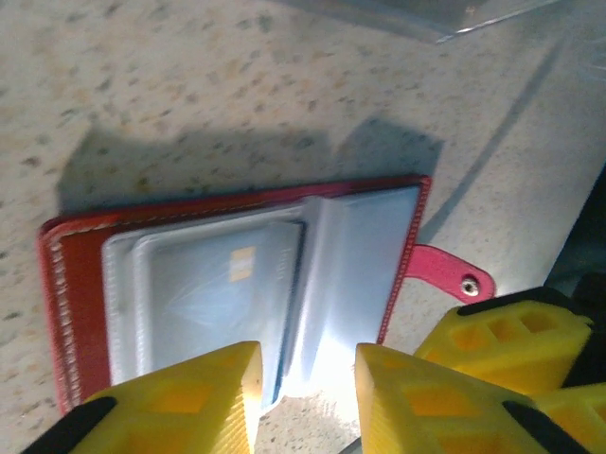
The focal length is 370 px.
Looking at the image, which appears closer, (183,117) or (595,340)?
(183,117)

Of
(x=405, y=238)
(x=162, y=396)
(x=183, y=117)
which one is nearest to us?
(x=162, y=396)

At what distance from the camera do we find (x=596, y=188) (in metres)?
0.52

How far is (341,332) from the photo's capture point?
17.0 centimetres

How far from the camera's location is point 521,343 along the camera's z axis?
0.12m

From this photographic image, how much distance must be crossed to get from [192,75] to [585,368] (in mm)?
147

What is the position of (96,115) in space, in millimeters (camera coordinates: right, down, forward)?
(-44, -24, 79)

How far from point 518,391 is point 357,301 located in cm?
7.0

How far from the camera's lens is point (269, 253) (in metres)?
0.12

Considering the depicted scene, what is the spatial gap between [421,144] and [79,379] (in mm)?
156

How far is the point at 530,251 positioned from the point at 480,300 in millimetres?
285

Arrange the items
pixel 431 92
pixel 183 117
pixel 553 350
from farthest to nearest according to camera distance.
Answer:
pixel 431 92
pixel 553 350
pixel 183 117

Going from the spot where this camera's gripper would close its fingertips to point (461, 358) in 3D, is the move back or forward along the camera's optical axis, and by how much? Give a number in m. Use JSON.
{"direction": "forward", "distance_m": 0.023}

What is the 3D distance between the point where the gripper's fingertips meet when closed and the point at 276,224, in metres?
0.04

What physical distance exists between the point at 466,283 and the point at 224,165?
0.469 feet

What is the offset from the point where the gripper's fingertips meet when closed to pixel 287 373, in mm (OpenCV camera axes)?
(-8, 27, 59)

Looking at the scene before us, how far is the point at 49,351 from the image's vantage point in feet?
0.30

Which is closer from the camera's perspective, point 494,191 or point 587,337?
point 587,337

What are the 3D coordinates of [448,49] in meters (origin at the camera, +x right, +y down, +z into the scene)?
(0.061, -0.074, 0.153)

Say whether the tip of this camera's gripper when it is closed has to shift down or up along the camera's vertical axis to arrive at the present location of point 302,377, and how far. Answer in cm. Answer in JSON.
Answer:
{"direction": "down", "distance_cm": 3.2}

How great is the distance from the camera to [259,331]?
13.0cm

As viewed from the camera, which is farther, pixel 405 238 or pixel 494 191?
pixel 494 191

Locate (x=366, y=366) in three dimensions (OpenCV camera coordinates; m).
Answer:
(0.013, 0.029, 0.076)

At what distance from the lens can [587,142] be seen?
0.38 meters

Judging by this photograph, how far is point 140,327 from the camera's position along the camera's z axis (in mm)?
97

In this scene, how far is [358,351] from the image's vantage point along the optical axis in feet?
0.28
